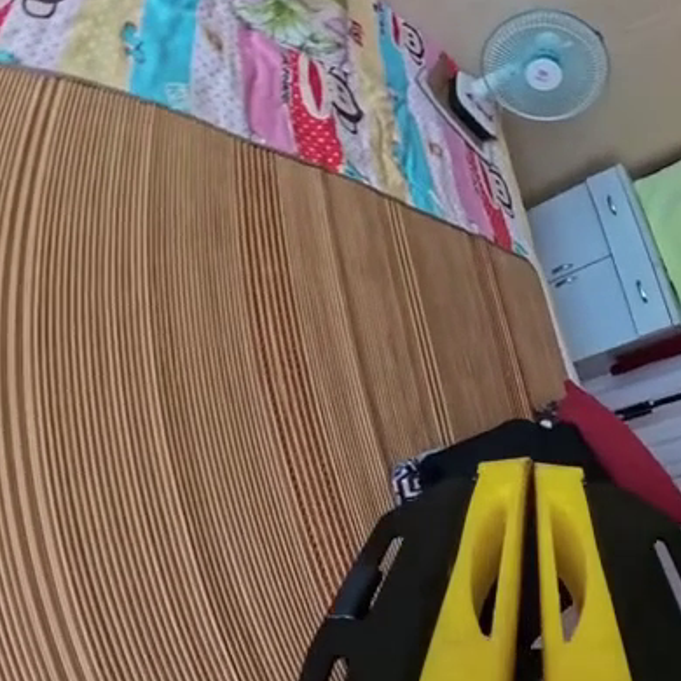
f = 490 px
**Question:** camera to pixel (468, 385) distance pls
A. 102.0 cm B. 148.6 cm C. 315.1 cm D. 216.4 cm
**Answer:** A

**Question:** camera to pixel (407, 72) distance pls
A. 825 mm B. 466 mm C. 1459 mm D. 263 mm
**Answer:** C

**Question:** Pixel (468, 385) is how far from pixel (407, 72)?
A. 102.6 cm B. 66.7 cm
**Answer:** A

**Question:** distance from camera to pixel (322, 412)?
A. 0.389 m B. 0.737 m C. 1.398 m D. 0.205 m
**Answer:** B

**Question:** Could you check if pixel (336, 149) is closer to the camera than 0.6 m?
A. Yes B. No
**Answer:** B

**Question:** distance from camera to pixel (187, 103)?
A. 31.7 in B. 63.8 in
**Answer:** A

